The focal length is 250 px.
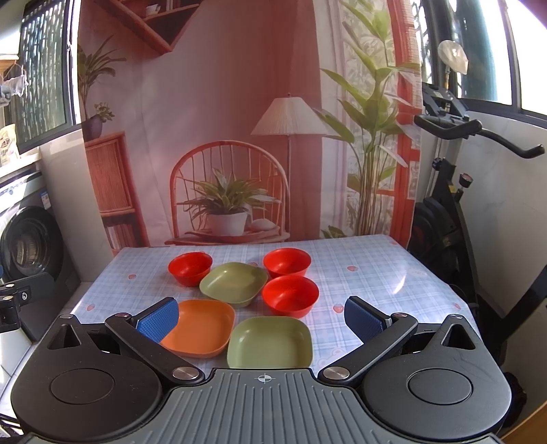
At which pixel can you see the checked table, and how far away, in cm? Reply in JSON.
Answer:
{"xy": [369, 273], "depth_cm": 62.5}

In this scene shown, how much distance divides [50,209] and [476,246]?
88.12 inches

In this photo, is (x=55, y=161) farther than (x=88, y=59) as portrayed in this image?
Yes

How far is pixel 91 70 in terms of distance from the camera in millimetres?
612

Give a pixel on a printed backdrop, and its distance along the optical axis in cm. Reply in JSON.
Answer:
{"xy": [222, 120], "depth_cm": 73.5}

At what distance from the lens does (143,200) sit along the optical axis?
85.6cm

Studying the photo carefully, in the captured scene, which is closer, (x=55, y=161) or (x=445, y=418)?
(x=445, y=418)

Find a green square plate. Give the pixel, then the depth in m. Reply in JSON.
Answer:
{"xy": [233, 282], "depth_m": 0.636}

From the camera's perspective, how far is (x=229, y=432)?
0.039 m

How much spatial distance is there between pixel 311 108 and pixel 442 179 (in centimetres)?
57.7

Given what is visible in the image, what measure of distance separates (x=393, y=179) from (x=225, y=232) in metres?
0.646

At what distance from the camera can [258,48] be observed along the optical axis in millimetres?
625

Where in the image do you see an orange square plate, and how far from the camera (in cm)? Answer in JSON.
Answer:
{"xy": [200, 328], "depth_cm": 49.8}

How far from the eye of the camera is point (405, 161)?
0.792m

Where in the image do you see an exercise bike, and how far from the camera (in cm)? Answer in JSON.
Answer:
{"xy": [455, 191], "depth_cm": 74.7}

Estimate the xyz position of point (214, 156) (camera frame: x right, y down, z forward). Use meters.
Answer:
(-0.154, -0.265, 0.791)

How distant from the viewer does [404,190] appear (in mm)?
841

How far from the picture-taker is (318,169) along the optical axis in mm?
820

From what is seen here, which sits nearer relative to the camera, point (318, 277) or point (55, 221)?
point (318, 277)

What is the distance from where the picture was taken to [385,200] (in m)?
0.862

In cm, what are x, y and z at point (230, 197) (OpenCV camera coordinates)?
(-10.8, -13.9, 86.1)

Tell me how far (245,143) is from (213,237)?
0.359m
